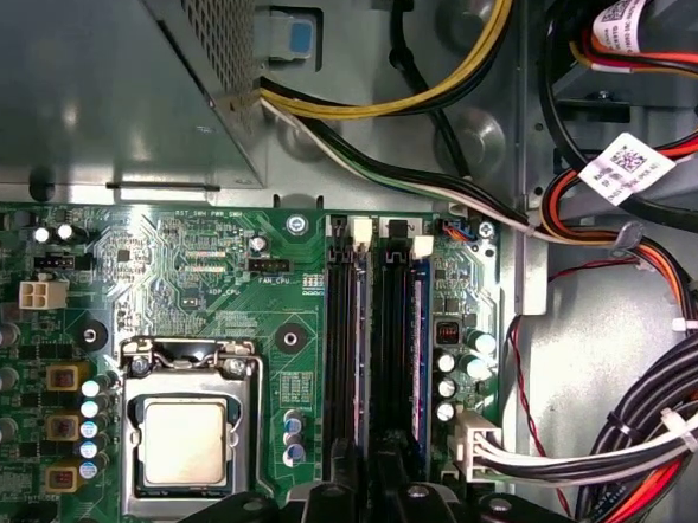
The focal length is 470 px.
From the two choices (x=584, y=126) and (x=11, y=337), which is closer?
(x=11, y=337)

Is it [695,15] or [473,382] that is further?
[473,382]

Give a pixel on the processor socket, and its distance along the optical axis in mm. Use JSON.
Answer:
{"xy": [187, 439], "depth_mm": 169}

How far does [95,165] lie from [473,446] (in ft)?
0.52

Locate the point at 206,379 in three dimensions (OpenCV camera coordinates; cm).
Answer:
(-5.3, 4.4, 17.1)

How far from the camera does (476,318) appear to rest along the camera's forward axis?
181mm

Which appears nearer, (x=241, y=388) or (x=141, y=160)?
(x=141, y=160)

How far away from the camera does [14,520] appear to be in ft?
0.55

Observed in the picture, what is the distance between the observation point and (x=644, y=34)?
0.13 meters

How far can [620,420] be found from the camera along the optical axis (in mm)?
141

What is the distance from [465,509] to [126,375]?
0.13m

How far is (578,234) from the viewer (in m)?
0.17

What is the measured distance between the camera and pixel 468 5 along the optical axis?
19.9cm

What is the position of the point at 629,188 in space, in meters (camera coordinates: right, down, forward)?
(0.069, -0.018, 0.116)

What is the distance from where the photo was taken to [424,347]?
0.16 m

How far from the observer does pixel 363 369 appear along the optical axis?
16.4 centimetres

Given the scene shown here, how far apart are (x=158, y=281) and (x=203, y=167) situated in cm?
5.1

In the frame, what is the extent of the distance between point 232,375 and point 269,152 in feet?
0.29
